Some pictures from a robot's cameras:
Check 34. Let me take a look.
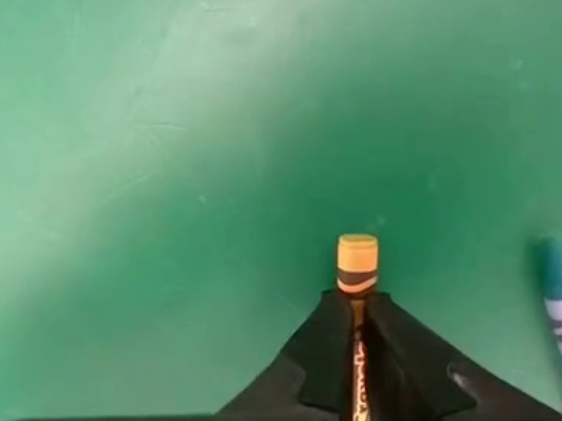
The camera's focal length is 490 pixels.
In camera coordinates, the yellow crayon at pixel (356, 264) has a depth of one hundred seven millimetres.
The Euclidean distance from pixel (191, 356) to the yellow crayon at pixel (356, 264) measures forty-four millimetres.
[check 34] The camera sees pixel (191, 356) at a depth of one hundred fifteen millimetres.
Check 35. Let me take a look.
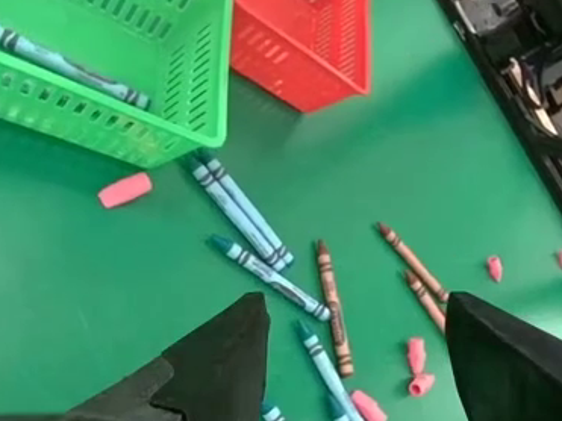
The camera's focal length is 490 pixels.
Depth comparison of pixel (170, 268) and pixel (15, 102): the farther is pixel (170, 268).
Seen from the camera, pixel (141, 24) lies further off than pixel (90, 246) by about sixty millimetres.
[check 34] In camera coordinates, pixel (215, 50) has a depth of one hundred three millimetres.
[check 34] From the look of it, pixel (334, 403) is fifty-nine millimetres from the camera.
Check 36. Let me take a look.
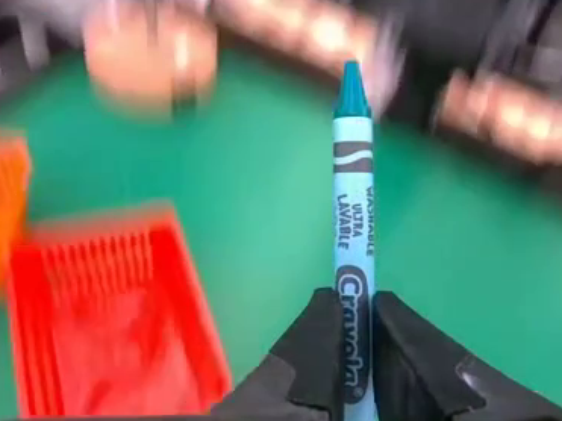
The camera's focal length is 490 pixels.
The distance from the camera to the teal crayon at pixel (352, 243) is ninety-eight millimetres.
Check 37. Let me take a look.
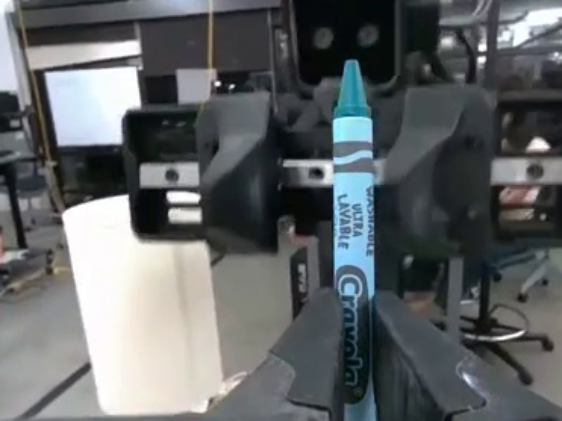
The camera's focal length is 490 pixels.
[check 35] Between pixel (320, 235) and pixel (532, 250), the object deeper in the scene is pixel (532, 250).
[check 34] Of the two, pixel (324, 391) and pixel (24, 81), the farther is pixel (24, 81).
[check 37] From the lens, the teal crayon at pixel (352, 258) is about one hundred one millimetres away.
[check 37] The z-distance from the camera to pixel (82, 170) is four thousand one hundred nineteen millimetres.
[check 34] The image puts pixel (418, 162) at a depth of one hundred seven millimetres.
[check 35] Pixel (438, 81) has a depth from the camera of five hundred eighty millimetres.
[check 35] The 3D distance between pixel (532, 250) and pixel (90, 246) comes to five hundred fourteen millimetres.
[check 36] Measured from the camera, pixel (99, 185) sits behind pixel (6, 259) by one hundred thirty-one millimetres.
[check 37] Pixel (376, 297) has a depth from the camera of one hundred millimetres.
